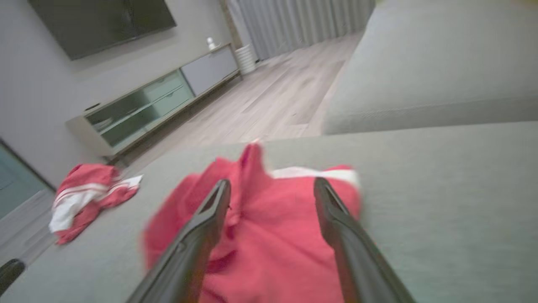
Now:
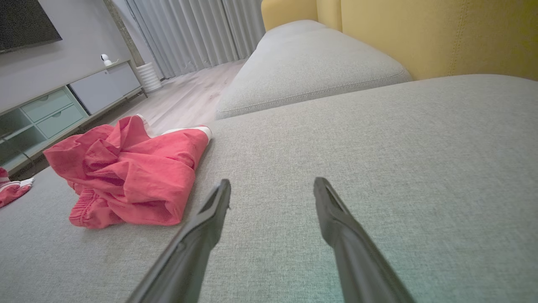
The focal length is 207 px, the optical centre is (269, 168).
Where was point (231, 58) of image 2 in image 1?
[328, 35]
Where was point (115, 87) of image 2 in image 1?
[217, 70]
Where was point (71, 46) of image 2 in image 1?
[184, 31]
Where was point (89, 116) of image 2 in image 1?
[194, 97]
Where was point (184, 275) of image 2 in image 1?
on the gripper
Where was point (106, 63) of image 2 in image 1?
[210, 47]
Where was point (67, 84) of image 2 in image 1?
[179, 67]
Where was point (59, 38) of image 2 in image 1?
[175, 25]
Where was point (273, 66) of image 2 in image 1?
[416, 50]
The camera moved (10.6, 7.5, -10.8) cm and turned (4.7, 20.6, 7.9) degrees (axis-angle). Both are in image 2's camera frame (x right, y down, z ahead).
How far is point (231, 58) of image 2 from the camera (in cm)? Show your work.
In image 1: (328, 35)
Lens distortion: small
Corrected for the turn = (328, 35) rotated by (-4.7, -20.6, -7.9) degrees = (235, 59)
Shift in x = 235 - 231 = 4 px, too small to triangulate
Estimated depth ≈ 344.0 cm
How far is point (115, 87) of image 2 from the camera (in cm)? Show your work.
In image 1: (217, 70)
Lens distortion: small
Corrected for the turn = (217, 70) rotated by (-4.7, -20.6, -7.9) degrees = (115, 89)
Shift in y = 89 - 87 = 2 px, too small to triangulate
Estimated depth ≈ 230.1 cm
